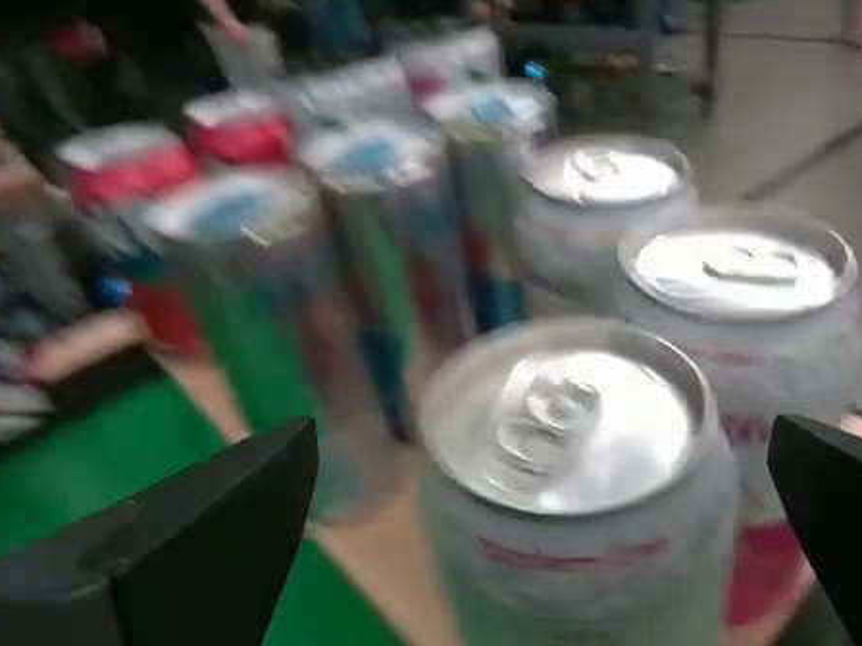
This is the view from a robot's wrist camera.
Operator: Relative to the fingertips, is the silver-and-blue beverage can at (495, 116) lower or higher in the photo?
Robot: Higher
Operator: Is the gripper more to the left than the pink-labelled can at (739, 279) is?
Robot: Yes
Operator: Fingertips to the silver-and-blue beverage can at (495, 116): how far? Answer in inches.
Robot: About 6.4 inches
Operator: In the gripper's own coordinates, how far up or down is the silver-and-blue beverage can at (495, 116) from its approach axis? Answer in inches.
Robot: 2.1 inches up
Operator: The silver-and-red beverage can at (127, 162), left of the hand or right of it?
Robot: Left
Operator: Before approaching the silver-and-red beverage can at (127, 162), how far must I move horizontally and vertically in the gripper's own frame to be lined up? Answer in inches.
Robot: 7.6 inches left, 1.2 inches up
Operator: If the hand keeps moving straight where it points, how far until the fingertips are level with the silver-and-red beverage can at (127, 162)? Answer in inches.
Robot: About 8.5 inches
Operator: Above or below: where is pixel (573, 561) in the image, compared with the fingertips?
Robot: Below
